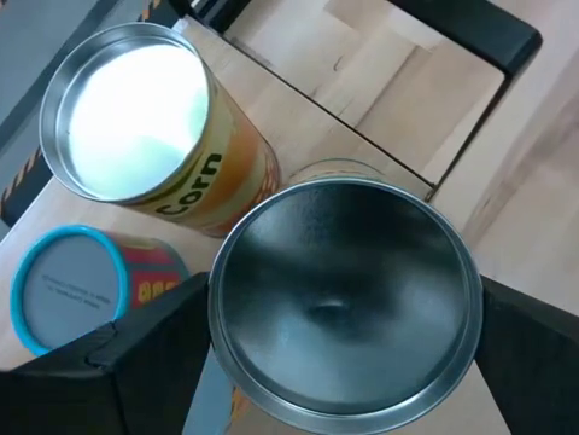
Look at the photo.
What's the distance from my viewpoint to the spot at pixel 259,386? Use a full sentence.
Relative to the camera, the spot at pixel 259,386 sits at a depth of 9.9cm.

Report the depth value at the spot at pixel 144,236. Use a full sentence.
In this image, the depth of the spot at pixel 144,236 is roughly 24.2cm.

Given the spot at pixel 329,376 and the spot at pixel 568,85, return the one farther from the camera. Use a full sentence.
Of the spot at pixel 329,376 and the spot at pixel 568,85, the more remote from the camera is the spot at pixel 568,85.

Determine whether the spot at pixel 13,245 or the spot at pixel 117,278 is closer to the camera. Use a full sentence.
In this photo, of the spot at pixel 13,245 and the spot at pixel 117,278, the one closer to the camera is the spot at pixel 117,278.

